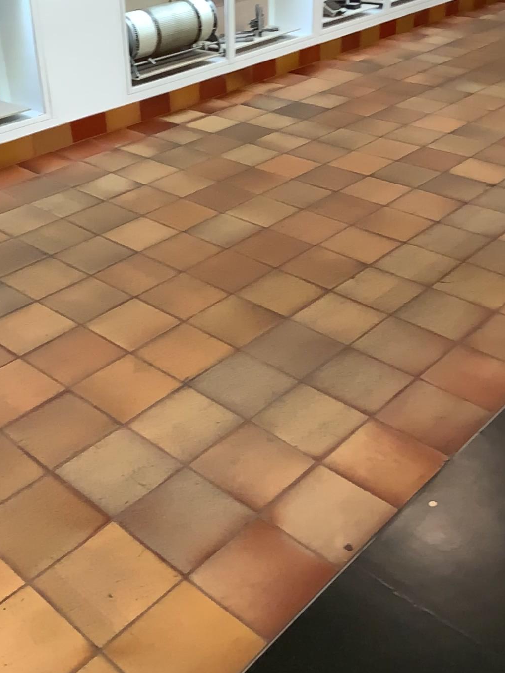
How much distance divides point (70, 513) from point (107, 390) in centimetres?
50

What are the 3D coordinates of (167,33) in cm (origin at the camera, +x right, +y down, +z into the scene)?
(-51, -181, 460)

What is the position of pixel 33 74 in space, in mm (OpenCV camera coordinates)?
(-1118, -1339, 3916)

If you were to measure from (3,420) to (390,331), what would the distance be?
127cm

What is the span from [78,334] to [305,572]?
1195mm

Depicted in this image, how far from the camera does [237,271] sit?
3.00 metres

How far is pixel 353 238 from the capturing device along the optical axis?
3236 millimetres

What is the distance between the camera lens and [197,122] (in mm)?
4503

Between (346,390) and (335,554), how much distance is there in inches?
24.8

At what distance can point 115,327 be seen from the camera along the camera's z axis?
2674 millimetres

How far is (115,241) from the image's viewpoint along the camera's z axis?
3216 mm

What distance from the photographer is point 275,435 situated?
2229 mm

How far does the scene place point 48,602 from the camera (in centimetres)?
174

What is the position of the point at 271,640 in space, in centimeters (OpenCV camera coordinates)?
(4, 62, 168)

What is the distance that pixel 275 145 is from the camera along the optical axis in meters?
4.20

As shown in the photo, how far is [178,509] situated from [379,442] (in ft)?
1.94

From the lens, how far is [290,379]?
244 centimetres

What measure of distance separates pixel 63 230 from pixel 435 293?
1552mm
